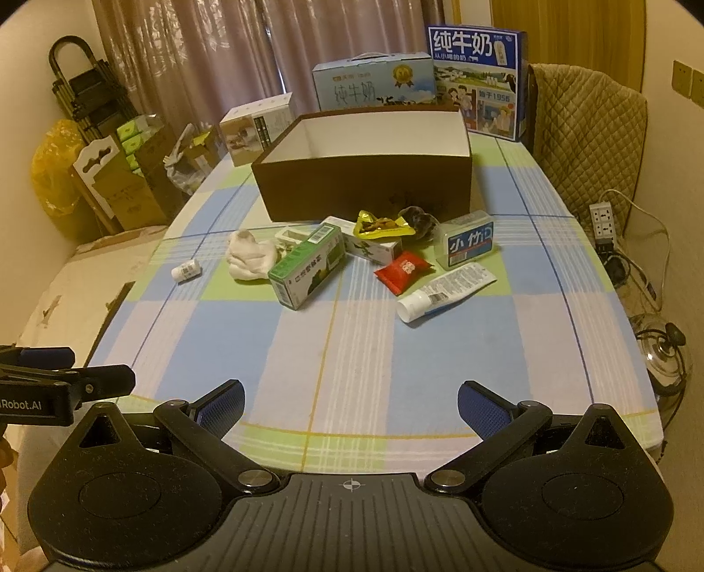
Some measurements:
Between pixel (102, 410) and pixel (267, 93), the nearer to the camera turns out to be pixel (102, 410).
Measured in 3D, the distance from pixel (520, 441) to pixel (102, 410) is 11.0 centimeters.
Pixel (569, 134) and pixel (504, 358) are 74.3 centimeters apart.
